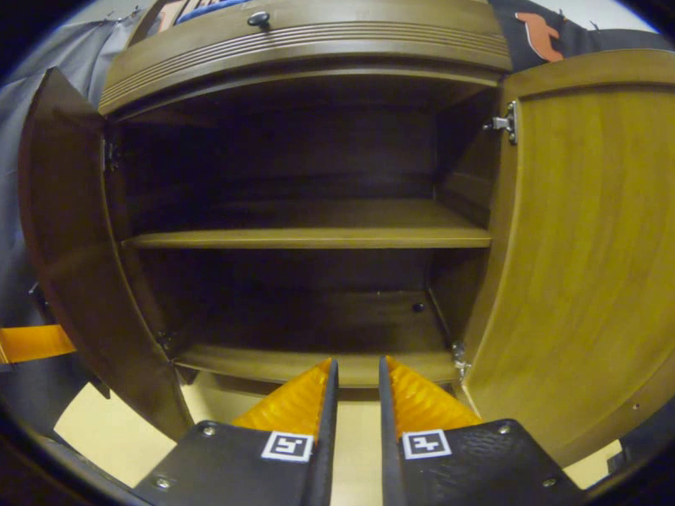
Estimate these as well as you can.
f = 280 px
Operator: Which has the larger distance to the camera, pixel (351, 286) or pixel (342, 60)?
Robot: pixel (351, 286)
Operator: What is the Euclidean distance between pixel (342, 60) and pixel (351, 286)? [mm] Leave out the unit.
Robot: 612
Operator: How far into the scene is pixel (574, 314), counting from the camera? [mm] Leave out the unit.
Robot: 147
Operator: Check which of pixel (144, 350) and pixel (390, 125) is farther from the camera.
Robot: pixel (390, 125)
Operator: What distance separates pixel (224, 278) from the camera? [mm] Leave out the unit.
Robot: 684
